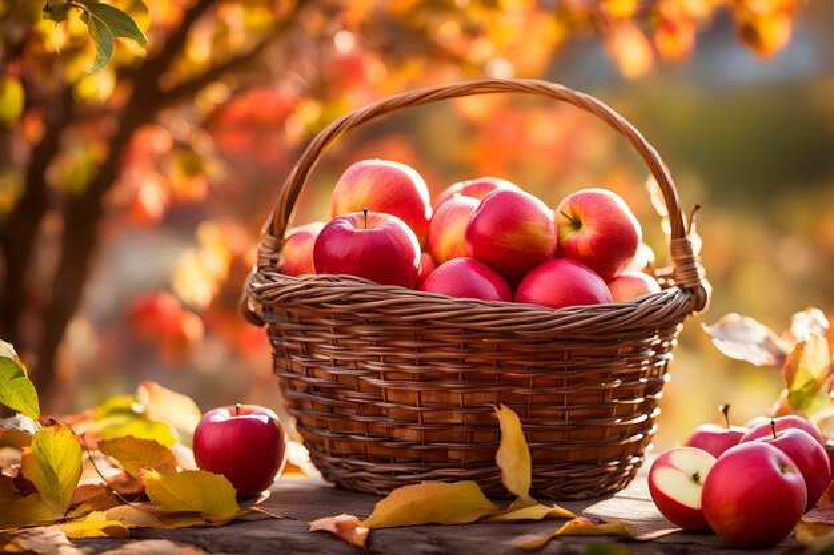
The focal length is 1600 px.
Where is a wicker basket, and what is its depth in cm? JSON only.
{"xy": [470, 352], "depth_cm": 117.0}
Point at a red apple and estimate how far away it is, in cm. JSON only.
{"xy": [753, 495], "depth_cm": 107.2}
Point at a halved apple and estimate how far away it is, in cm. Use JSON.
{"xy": [681, 485], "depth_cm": 113.2}
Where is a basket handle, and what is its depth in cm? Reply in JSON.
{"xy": [486, 87], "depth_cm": 129.2}
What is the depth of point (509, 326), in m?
1.14
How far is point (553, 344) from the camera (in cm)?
117.0
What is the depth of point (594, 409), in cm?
120.2
